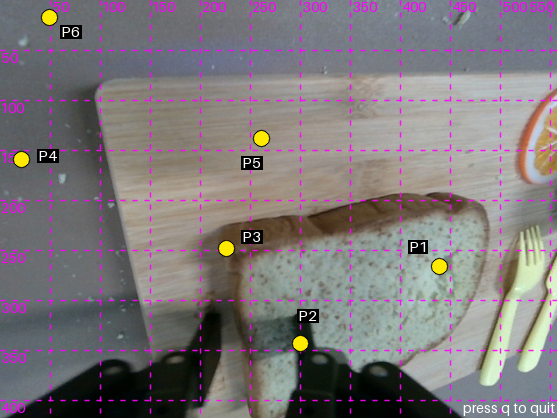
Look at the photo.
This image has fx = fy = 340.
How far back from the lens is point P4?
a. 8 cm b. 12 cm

b

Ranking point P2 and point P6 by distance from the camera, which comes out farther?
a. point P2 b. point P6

a

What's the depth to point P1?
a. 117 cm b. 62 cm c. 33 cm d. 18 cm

d

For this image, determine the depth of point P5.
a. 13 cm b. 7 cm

a

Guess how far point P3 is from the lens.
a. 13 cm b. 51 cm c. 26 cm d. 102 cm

a

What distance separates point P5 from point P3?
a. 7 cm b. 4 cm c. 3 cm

b

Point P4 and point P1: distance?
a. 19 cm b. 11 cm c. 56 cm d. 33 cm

a

